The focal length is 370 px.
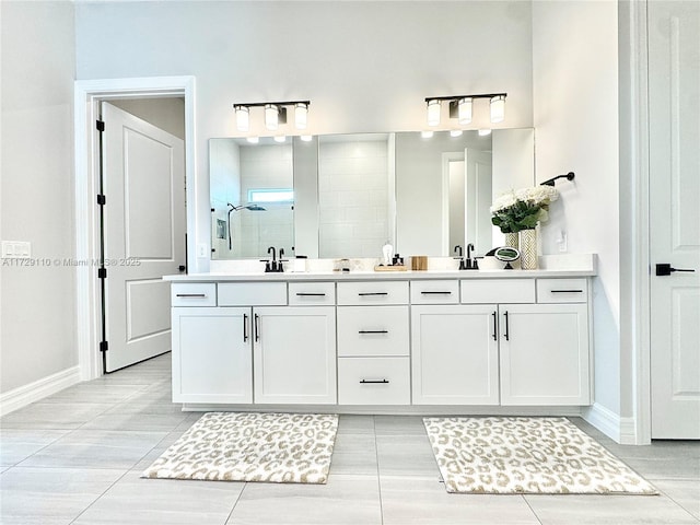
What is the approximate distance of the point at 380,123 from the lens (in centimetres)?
281

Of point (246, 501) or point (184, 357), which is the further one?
point (184, 357)

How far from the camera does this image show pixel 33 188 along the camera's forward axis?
258 centimetres

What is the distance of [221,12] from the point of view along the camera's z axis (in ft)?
9.30

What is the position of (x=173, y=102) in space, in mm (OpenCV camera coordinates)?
(-2023, -1835, 4266)

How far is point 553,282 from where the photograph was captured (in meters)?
2.13

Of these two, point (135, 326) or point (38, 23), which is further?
point (135, 326)

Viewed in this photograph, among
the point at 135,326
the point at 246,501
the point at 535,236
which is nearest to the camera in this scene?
the point at 246,501

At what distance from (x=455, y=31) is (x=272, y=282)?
2.29 metres

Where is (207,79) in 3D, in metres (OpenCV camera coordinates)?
(-1.10, -1.41, 2.86)

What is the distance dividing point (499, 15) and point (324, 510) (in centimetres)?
329

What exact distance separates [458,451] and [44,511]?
174 centimetres

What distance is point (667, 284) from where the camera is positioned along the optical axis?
1.87 m

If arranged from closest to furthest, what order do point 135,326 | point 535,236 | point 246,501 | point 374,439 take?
1. point 246,501
2. point 374,439
3. point 535,236
4. point 135,326

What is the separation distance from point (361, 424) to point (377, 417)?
0.48ft

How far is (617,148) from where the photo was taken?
1.89 metres

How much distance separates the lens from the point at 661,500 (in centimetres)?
145

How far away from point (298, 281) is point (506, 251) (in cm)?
141

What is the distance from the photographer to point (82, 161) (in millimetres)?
2959

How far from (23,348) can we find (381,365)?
239 cm

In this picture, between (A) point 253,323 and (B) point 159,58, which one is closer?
(A) point 253,323

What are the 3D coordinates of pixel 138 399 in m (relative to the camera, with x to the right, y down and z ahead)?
(-1.45, 0.94, 2.56)

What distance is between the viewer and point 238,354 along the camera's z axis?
224 centimetres
